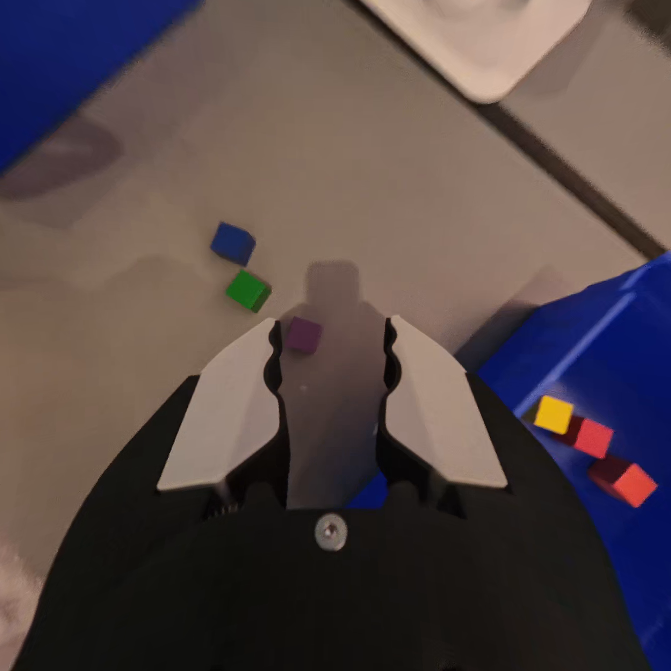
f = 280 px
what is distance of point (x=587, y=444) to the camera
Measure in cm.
Approx. 22.7 cm.
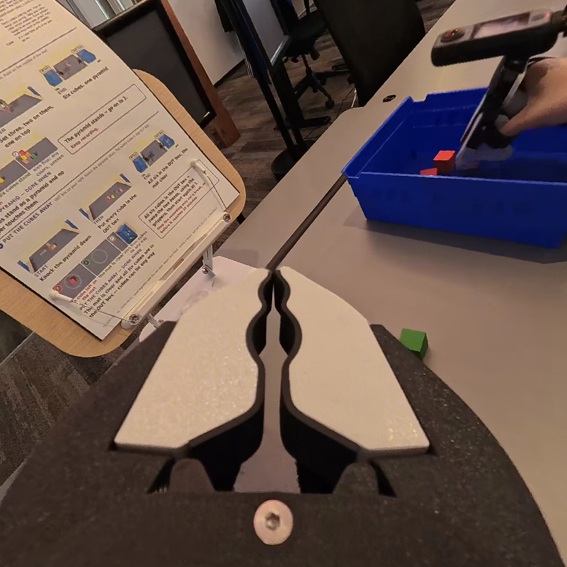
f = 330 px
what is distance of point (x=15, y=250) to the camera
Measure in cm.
Approx. 36.0 cm.
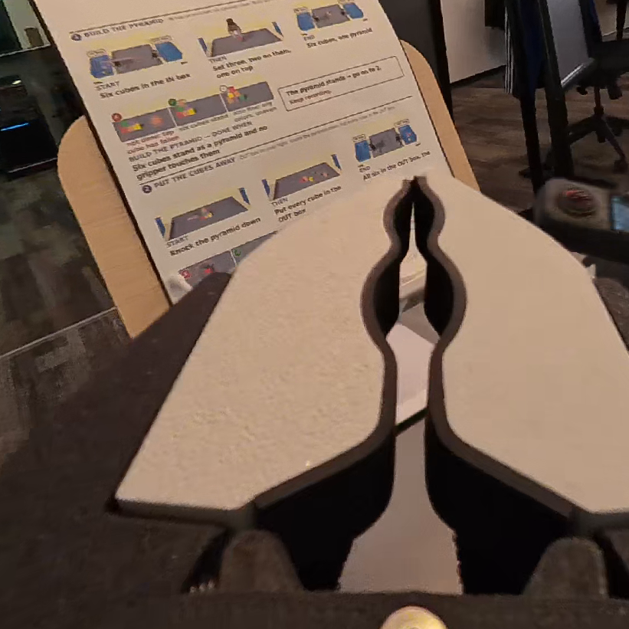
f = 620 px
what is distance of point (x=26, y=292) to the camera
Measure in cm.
Approx. 346.5 cm.
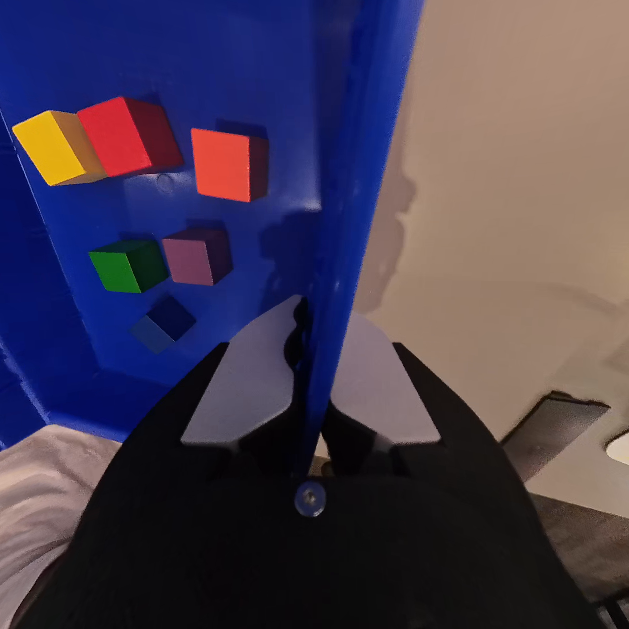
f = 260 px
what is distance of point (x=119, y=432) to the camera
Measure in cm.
Approx. 19.9 cm.
